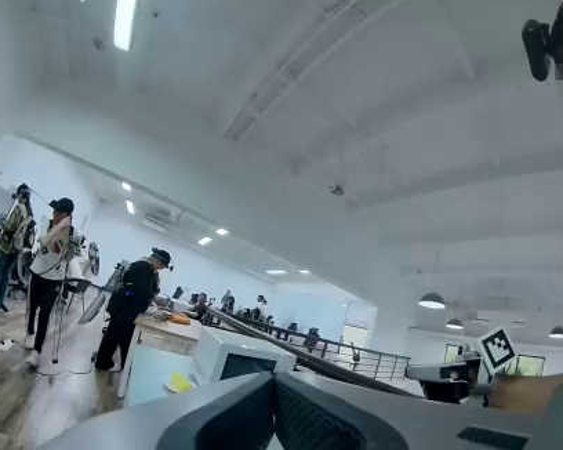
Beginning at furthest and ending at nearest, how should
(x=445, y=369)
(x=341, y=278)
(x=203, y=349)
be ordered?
(x=341, y=278) → (x=203, y=349) → (x=445, y=369)

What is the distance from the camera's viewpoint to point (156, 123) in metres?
2.501

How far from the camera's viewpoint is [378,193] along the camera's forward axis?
3.670 m

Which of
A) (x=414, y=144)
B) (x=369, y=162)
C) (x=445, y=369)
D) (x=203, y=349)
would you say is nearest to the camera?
(x=445, y=369)

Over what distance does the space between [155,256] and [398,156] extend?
345.8 cm

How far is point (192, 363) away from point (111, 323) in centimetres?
152.8

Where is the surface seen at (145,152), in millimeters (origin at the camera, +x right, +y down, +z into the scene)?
(-1694, -995, 2383)

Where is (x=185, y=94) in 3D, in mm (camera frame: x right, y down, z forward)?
(-1238, -1816, 2548)

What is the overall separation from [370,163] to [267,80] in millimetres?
1911

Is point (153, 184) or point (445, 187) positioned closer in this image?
point (153, 184)

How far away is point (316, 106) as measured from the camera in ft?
8.443

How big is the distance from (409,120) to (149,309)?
12.526ft

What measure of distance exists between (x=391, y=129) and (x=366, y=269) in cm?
321.8

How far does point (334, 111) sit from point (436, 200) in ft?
7.481

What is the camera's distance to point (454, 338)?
191.16 inches

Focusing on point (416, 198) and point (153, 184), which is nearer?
point (153, 184)

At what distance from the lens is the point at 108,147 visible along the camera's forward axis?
83.43 inches

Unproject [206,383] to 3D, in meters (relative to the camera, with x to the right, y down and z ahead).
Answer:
(-0.305, 0.629, 0.653)

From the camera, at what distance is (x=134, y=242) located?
5207 mm

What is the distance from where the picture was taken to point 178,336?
4.998ft

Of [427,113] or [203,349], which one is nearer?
[203,349]

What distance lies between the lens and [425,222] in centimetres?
375.3

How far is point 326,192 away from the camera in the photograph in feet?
13.318
